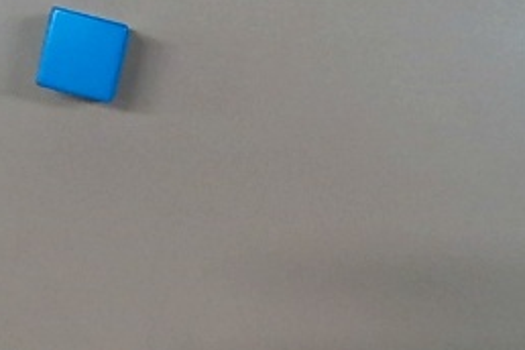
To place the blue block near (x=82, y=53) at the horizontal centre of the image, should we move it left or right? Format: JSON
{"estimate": "right"}
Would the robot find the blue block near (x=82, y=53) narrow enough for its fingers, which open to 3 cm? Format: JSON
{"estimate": false}
